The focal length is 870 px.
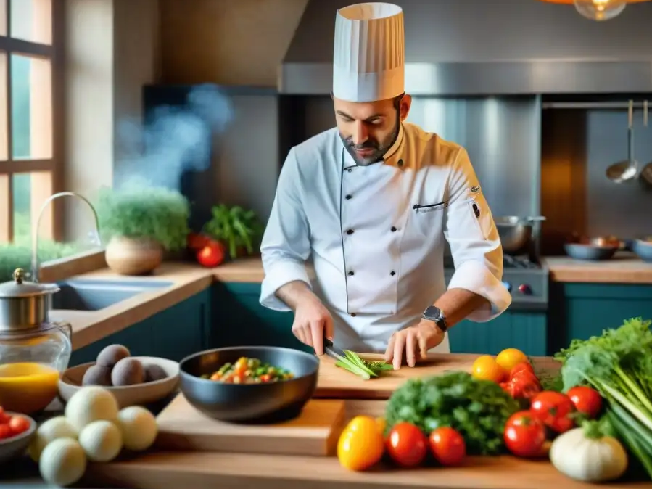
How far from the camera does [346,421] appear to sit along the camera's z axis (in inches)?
66.2

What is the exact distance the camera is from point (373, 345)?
8.41ft

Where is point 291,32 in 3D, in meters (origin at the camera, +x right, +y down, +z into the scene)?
(-0.19, -1.14, 4.66)

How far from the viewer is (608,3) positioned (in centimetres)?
271

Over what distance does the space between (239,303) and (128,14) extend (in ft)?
5.10

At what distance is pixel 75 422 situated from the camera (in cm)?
148

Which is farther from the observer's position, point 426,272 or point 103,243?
point 103,243

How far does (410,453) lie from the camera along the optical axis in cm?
141

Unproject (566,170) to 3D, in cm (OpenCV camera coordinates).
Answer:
(125, -39, 451)

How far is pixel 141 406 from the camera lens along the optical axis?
169cm

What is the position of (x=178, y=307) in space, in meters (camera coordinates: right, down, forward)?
(-0.62, 0.27, 3.63)

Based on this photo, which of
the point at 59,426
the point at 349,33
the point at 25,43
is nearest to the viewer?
the point at 59,426

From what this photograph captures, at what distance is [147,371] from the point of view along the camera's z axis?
1.78 metres

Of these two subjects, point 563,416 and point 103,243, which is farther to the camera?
point 103,243

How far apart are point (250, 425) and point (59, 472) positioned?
340mm

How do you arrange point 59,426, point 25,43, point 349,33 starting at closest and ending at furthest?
1. point 59,426
2. point 349,33
3. point 25,43

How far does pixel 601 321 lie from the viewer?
3.87 m

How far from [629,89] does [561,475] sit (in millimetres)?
2923

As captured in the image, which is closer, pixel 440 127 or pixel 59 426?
pixel 59 426

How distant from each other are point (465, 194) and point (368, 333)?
497 millimetres

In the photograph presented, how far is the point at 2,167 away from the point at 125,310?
3.31ft

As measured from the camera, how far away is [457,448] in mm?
1420

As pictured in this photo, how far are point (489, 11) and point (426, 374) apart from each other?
2.67 m
